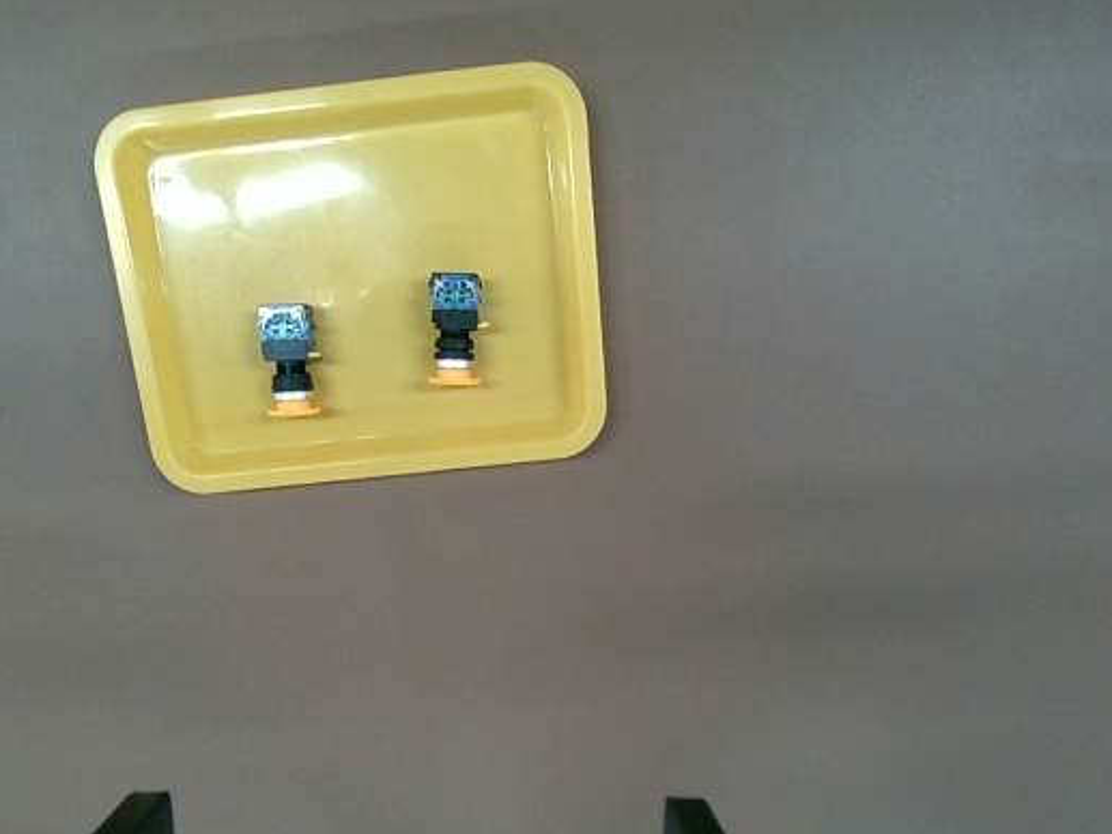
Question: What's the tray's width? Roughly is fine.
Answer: about 333 mm

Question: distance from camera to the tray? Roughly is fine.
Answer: about 591 mm

